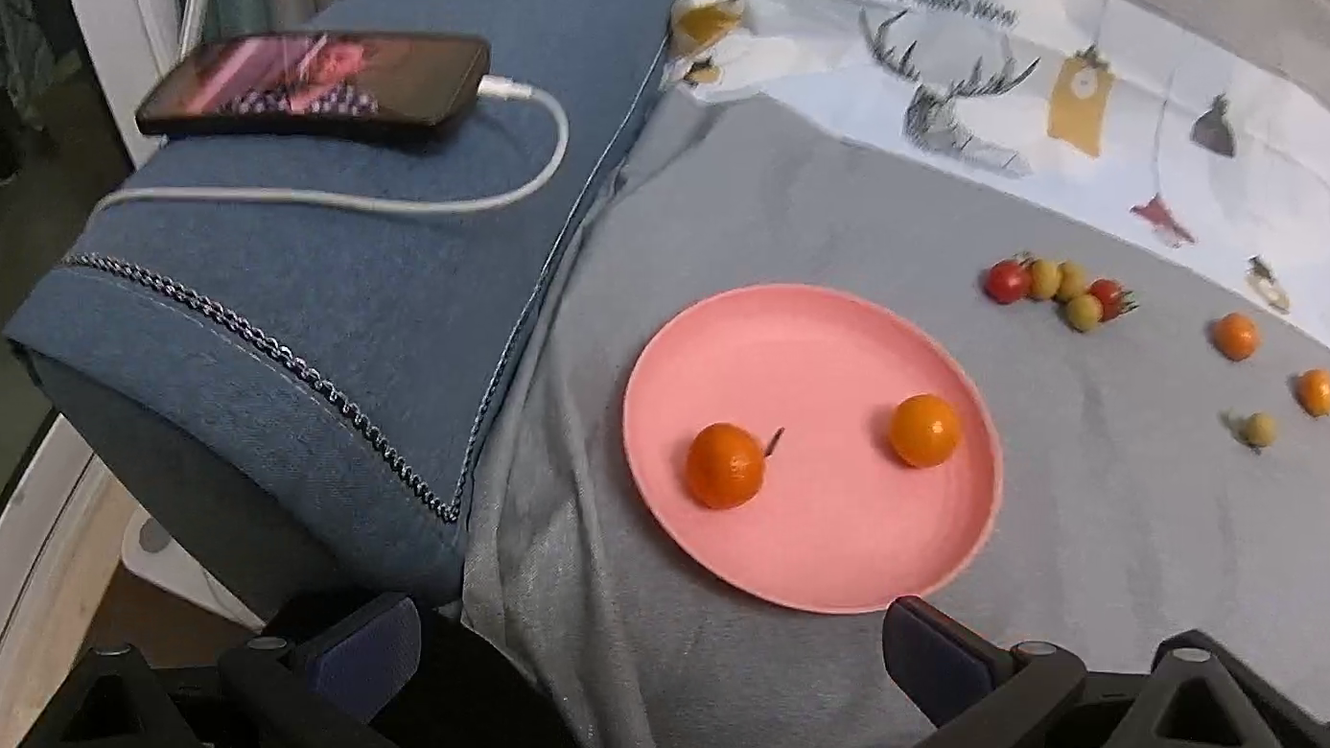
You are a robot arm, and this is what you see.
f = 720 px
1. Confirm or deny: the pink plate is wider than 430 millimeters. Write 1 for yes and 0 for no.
0
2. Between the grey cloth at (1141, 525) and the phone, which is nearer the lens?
phone
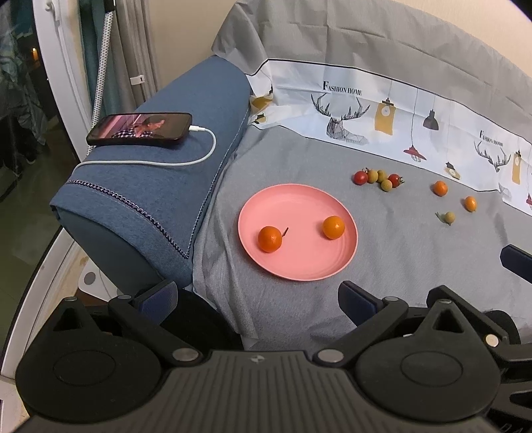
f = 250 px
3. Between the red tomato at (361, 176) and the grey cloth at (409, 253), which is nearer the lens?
grey cloth
